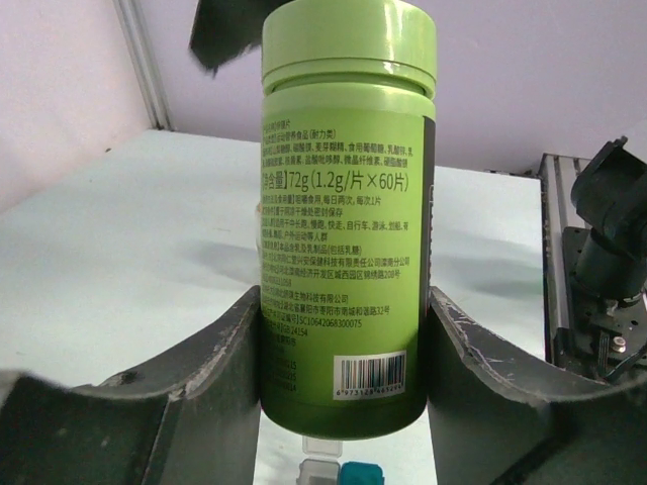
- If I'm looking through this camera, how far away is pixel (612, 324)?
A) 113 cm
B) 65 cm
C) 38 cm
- C
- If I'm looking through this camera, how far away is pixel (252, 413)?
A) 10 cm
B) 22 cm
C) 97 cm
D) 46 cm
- A
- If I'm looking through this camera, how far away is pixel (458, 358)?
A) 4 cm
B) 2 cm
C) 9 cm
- C
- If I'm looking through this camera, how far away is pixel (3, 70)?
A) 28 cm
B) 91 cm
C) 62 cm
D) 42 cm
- C
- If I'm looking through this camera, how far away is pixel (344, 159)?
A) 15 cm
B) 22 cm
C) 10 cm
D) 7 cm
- C
